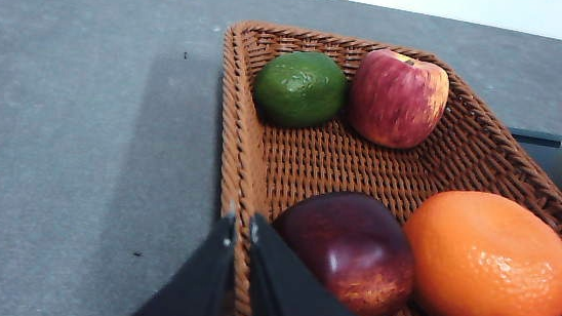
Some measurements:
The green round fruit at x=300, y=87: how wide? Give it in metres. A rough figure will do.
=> 0.07 m
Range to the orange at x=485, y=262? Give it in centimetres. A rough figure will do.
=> 21 cm
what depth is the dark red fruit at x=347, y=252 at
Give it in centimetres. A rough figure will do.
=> 19 cm
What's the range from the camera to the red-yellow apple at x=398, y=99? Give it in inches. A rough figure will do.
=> 13 in
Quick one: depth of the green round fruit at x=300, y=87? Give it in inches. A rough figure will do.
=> 13 in
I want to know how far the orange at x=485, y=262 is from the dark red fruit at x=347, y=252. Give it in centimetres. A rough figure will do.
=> 7 cm
